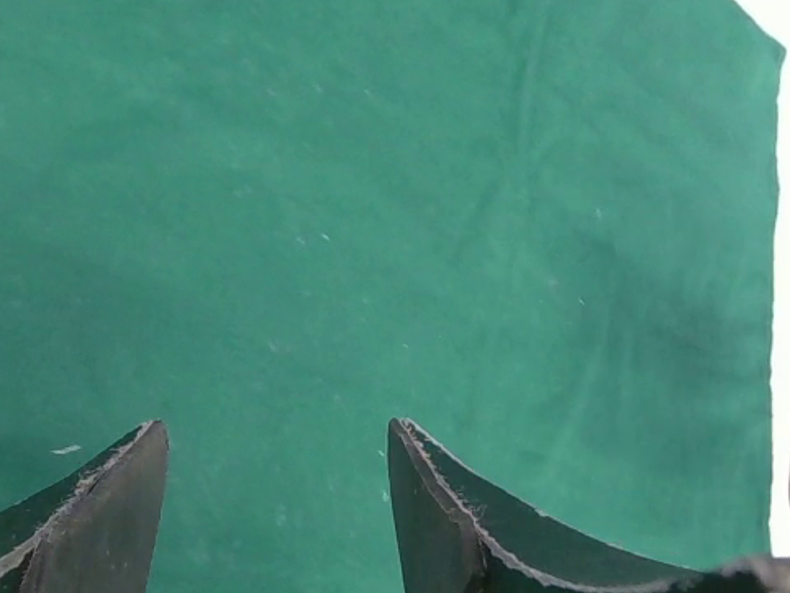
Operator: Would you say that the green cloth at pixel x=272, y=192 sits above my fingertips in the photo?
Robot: yes
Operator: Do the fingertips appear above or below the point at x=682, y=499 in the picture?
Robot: above
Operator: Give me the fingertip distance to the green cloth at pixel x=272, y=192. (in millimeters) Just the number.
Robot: 131
